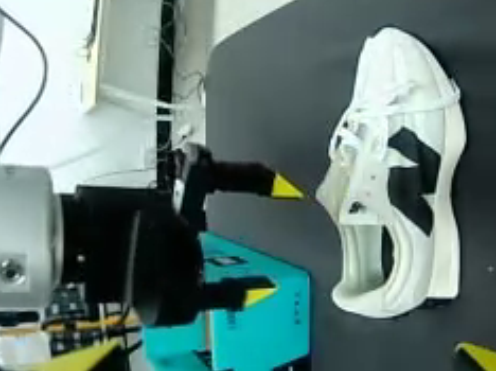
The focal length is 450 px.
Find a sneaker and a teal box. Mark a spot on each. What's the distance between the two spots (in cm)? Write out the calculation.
Sneaker: pixel (397, 140), depth ≈ 40.2 cm
Teal box: pixel (234, 369), depth ≈ 57.8 cm
Offset in the image plane ≈ 33.7 cm
Depth offset = 57.8 - 40.2 = 17.6 cm
Distance = sqrt(offset in the image plane^2 + depth offset^2) = sqrt(33.7^2 + 17.6^2) = 38.0 cm
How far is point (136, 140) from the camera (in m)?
3.28
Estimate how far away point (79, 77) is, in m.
2.97
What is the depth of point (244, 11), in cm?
239.0
